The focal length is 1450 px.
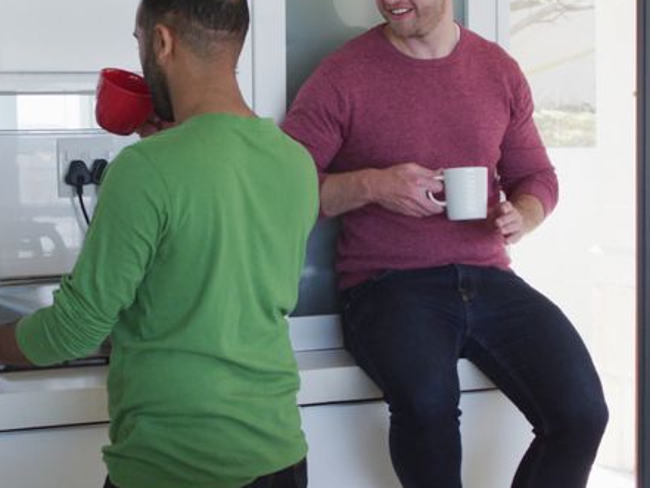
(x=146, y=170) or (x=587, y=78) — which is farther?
(x=587, y=78)

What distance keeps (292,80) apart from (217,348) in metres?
1.21

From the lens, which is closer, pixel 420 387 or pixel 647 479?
pixel 420 387

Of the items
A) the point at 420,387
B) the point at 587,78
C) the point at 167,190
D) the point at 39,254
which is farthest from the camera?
the point at 587,78

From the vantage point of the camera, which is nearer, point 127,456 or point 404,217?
point 127,456

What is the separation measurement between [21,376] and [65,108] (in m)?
0.58

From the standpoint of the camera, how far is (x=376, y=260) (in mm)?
2713

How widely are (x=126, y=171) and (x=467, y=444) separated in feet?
3.96

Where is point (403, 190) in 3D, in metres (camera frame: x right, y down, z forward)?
(0.14, -0.09, 2.54)

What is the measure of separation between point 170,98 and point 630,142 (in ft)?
7.26

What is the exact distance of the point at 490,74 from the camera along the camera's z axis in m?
2.78

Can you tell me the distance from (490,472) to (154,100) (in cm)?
118

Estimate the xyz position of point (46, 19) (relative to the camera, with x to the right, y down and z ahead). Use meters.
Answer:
(-0.52, -0.42, 2.66)

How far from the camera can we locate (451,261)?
8.80 feet

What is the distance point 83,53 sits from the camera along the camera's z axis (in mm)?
2701

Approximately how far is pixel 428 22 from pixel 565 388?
708 mm

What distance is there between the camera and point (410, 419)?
2.49 metres

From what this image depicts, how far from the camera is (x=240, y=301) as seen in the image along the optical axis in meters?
1.81

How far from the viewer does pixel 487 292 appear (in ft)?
8.68

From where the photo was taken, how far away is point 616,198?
3.84 m

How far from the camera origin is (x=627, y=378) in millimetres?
3882

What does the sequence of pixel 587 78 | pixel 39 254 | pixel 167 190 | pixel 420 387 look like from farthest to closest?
pixel 587 78 → pixel 39 254 → pixel 420 387 → pixel 167 190

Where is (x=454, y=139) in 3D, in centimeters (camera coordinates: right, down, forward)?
(24, -19, 271)
